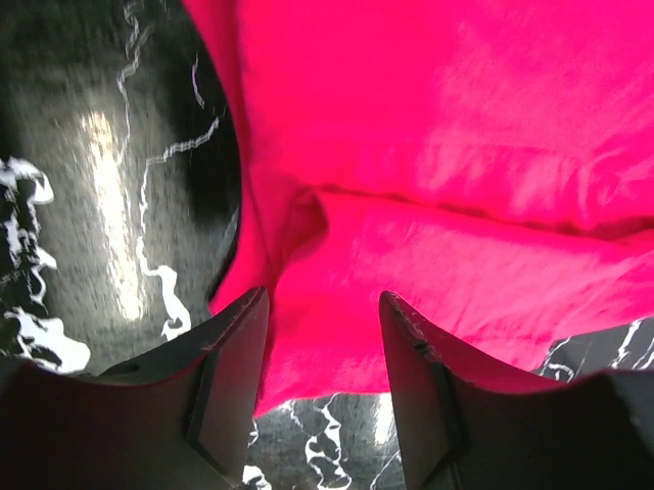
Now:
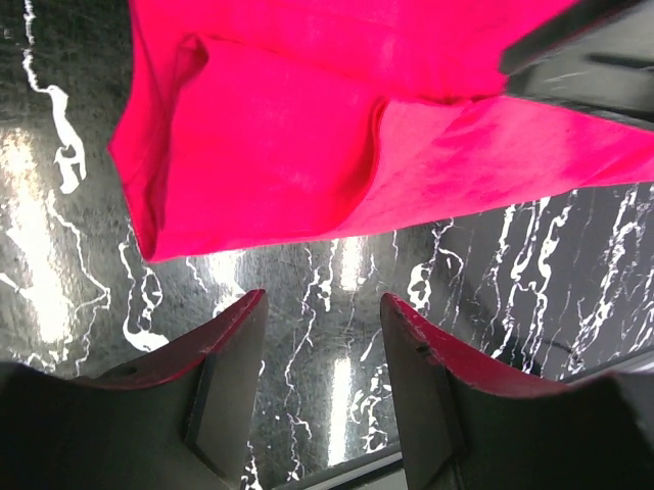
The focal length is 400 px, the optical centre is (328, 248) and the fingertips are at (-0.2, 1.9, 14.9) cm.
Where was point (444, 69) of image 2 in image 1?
[595, 190]
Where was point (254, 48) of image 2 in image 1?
[378, 202]
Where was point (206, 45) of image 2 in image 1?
[323, 201]
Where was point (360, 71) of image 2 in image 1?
[497, 206]
